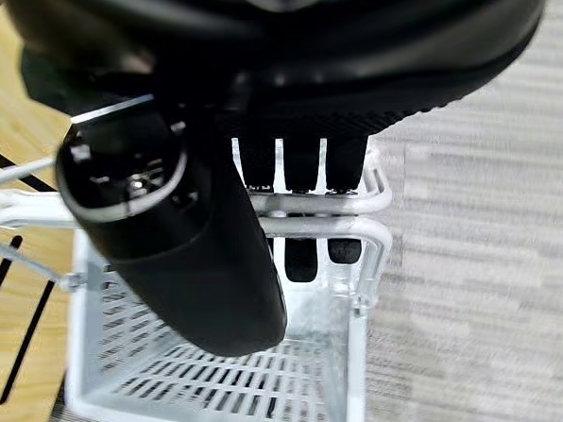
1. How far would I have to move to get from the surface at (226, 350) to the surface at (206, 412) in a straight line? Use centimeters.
22.7 cm.
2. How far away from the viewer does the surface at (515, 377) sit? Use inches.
19.0 in.
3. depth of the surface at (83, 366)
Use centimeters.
25.0 cm.
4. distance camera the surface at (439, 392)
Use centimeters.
49.1 cm.
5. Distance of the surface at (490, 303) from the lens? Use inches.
21.2 in.
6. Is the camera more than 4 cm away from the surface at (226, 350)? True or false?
True.
